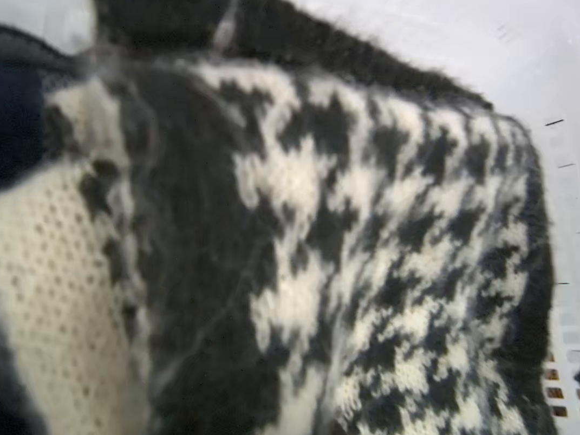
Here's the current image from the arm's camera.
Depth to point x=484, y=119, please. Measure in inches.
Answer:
5.3 inches
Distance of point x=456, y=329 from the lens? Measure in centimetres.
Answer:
14.4 centimetres
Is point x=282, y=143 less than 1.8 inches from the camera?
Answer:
no
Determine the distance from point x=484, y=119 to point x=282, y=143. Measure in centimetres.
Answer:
9.4 centimetres
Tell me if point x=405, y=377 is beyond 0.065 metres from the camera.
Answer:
yes
